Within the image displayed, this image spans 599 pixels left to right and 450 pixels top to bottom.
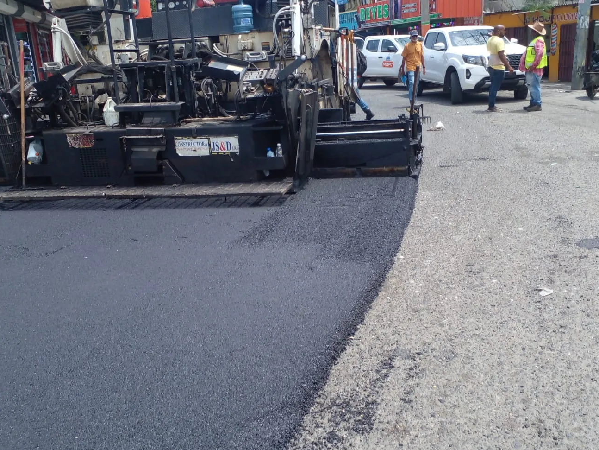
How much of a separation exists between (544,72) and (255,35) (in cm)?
1939

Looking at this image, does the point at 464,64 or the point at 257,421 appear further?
the point at 464,64

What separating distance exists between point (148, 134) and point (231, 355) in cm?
416

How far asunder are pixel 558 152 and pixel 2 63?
11.8 metres

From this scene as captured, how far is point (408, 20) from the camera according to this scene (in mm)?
34821

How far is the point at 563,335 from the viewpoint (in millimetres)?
3710

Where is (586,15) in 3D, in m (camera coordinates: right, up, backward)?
(8.17, 5.94, -18.06)

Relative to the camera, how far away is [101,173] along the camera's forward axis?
7.54 m

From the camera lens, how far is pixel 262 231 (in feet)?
19.6

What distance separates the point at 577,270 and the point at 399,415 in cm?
230

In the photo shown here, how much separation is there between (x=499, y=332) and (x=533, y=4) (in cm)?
3160

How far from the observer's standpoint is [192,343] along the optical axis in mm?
3846

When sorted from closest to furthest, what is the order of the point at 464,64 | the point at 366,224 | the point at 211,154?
the point at 366,224 < the point at 211,154 < the point at 464,64

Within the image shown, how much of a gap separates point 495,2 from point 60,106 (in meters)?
36.5

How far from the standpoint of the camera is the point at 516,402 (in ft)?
10.1

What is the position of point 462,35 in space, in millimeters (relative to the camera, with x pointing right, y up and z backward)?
(4472, 5200, -17403)

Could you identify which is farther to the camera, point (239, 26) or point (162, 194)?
point (239, 26)

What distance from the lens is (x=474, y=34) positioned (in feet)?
57.0

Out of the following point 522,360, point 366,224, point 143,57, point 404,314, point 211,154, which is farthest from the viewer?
point 143,57

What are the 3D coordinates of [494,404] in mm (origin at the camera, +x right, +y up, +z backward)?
(966, -887, -3087)

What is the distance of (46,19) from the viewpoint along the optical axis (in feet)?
60.6

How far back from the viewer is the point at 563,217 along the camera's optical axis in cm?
593

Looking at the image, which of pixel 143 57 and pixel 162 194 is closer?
pixel 162 194
